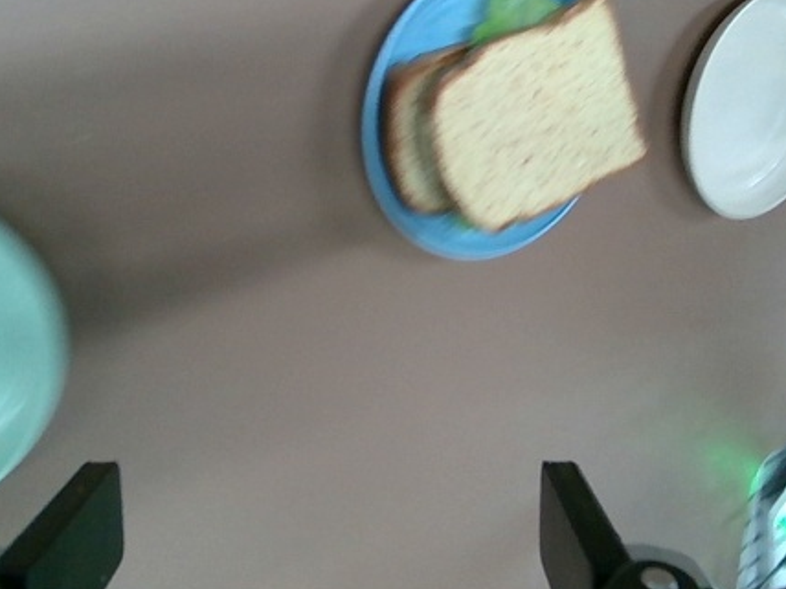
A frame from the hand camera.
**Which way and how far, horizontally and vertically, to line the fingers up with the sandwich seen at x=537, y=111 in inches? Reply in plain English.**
To face the sandwich seen at x=537, y=111 head-on, the hand should translate 4.2 in to the right and 3.8 in up.

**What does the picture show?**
A gripper's view of a grey-brown surface with sliced bread and something green on a blue plate, a white dish to the right and a pale turquoise dish to the left.

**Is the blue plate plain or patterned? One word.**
Plain

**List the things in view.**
Bread slices, something green, blue plate, white dish, turquoise dish, black gripper fingers, green-lit object

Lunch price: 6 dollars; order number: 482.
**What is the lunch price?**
The lunch price is 6 dollars.

